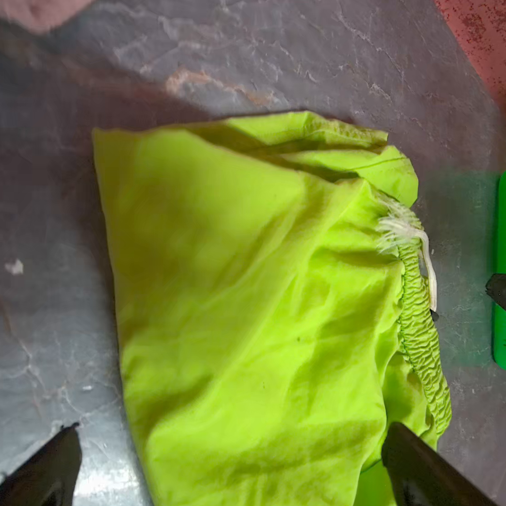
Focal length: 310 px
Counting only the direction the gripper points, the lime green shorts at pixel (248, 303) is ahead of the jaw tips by 6.9cm.
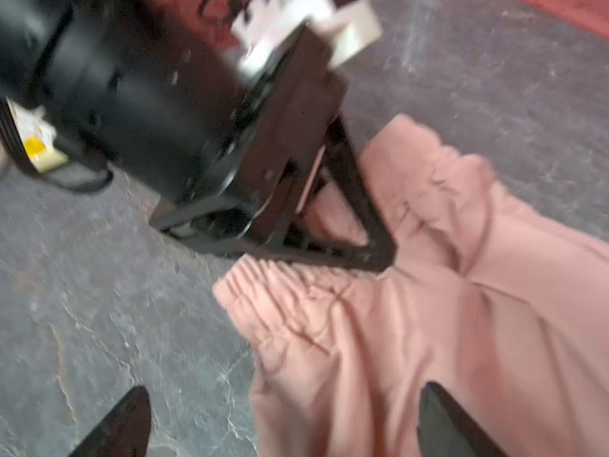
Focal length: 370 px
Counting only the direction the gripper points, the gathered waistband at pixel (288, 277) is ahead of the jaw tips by 6.1cm.
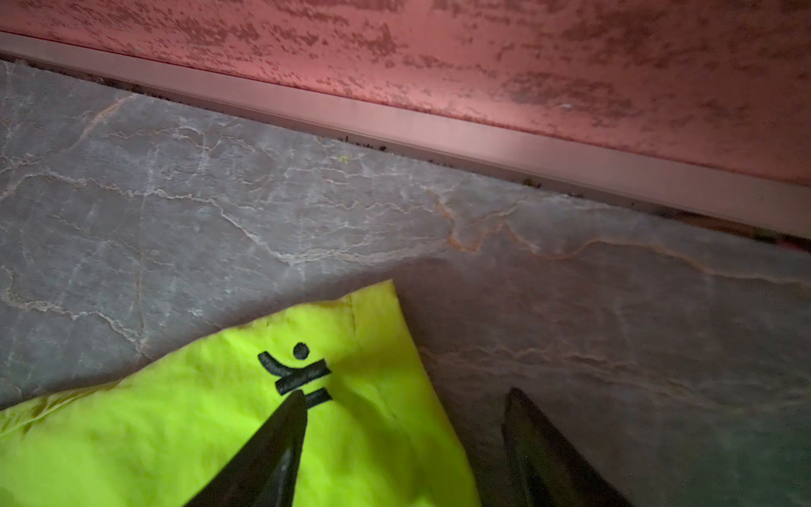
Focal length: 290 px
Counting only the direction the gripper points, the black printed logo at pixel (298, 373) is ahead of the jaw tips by 1.5cm.
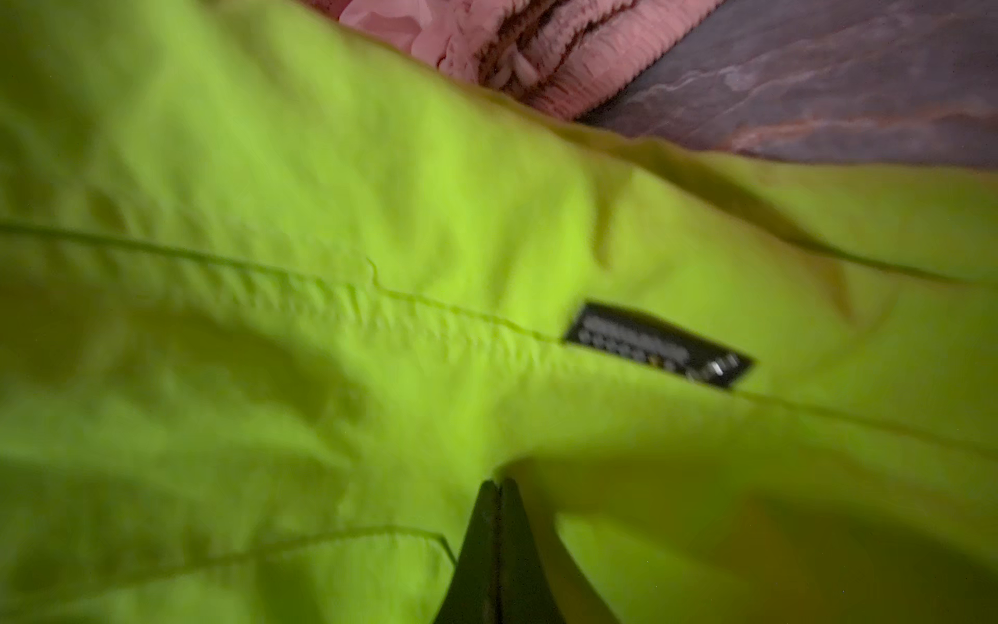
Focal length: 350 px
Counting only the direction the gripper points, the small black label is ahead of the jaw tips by 1.0cm.
